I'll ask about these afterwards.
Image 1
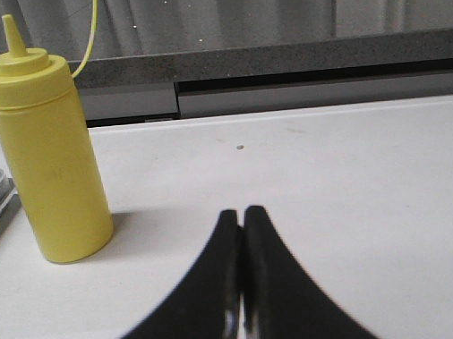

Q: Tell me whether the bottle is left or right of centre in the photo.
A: Left
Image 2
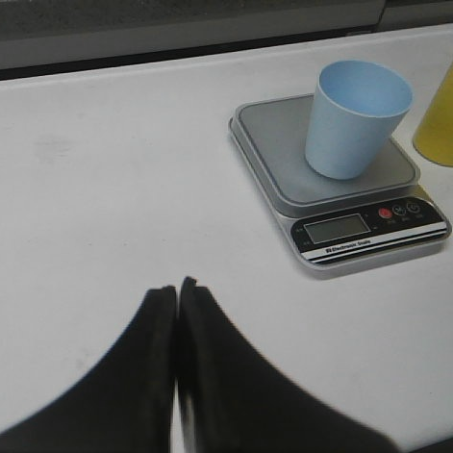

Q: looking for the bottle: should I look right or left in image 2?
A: Right
